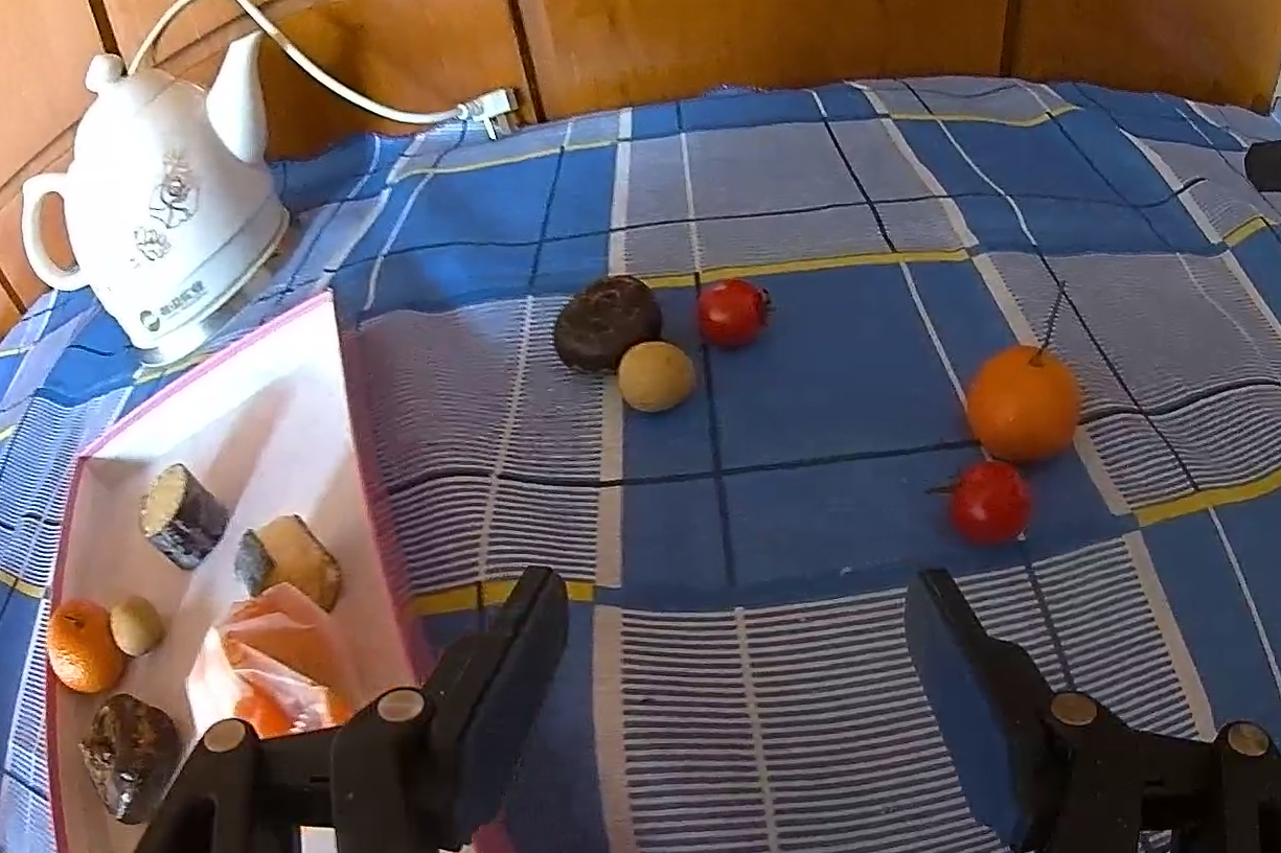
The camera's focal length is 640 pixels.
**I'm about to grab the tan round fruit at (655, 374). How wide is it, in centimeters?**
It's about 2.7 cm across.

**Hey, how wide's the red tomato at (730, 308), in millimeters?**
Around 27 mm across.

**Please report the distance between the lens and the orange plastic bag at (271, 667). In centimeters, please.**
The camera is 11.7 cm from the orange plastic bag at (271, 667).

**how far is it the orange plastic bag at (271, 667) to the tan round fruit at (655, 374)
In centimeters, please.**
Approximately 15.7 cm.

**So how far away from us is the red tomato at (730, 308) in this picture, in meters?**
Roughly 0.251 m from the viewpoint.

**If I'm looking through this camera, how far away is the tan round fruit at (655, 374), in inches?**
Maybe 8.9 in.

